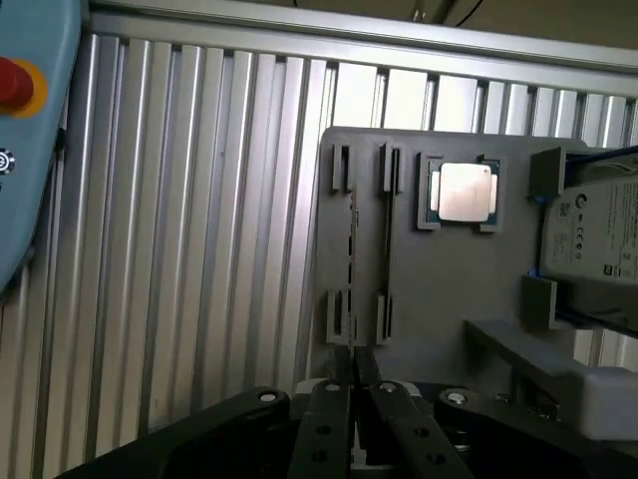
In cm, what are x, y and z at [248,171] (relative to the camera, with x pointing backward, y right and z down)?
(-30.3, -5.4, -5.6)

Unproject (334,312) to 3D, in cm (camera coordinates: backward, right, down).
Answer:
(-29.4, 1.2, 5.1)

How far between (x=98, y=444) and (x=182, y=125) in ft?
0.846

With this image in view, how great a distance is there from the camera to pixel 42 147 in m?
0.256

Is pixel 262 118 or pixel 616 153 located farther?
pixel 262 118

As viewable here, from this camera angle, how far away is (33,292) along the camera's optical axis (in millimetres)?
299

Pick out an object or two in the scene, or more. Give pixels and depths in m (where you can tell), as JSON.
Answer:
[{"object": "processor chip", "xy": [464, 193], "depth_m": 0.285}, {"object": "grey holder plate", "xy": [439, 289], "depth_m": 0.301}, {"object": "ram", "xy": [351, 254]}, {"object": "hard drive", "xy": [598, 230], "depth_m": 0.239}]

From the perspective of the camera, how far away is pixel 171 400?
307 millimetres

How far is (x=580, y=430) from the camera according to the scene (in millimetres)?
167

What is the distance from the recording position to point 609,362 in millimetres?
319

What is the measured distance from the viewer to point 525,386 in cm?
29.2

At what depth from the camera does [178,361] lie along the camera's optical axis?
0.306 metres

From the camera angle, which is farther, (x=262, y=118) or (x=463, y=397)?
(x=262, y=118)

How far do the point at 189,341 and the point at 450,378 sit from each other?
205mm

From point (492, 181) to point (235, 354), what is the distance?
0.235 metres

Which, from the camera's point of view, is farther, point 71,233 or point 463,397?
point 71,233

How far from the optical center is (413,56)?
0.303 meters

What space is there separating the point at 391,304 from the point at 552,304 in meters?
0.108
